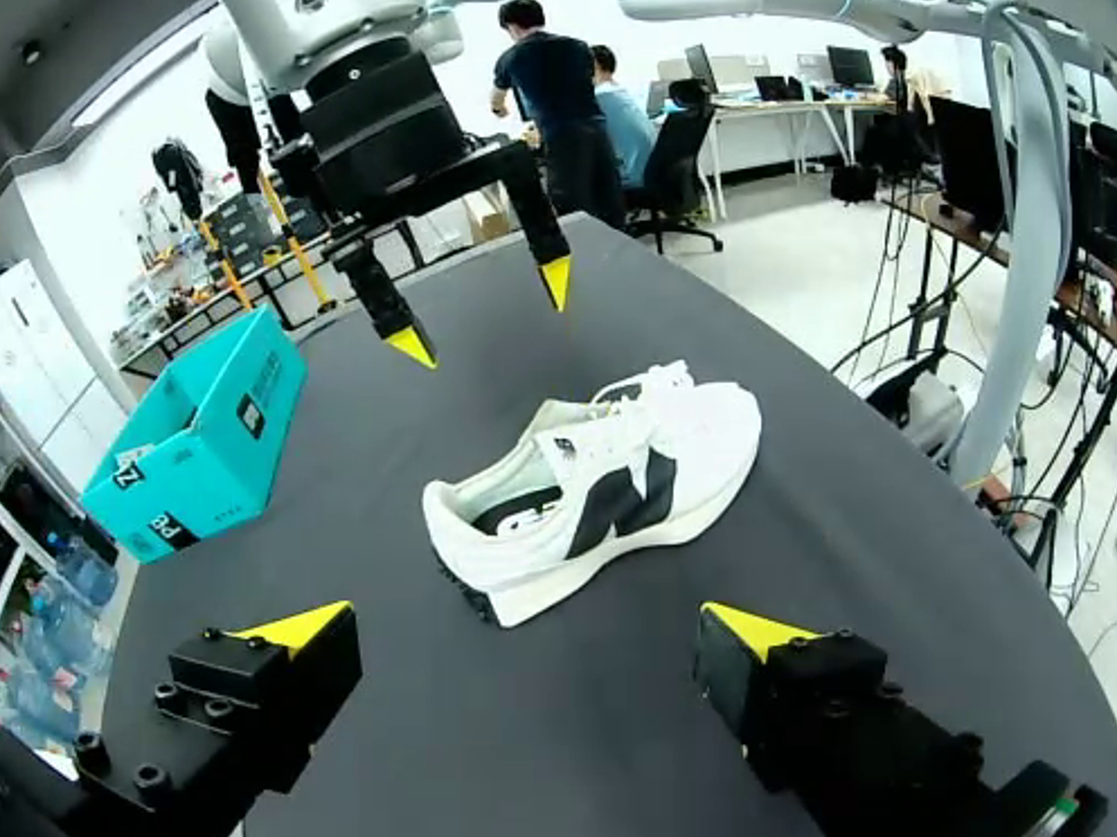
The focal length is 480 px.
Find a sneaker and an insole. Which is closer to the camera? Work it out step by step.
Sneaker: at (602, 482), depth ≈ 32.0 cm
Insole: at (530, 505), depth ≈ 37.2 cm
Comparison: 32.0 < 37.2
Answer: sneaker
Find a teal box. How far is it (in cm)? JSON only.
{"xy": [215, 415], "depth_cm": 50.7}
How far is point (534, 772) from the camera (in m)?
0.25
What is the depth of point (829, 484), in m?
0.34
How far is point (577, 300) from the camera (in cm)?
71.8
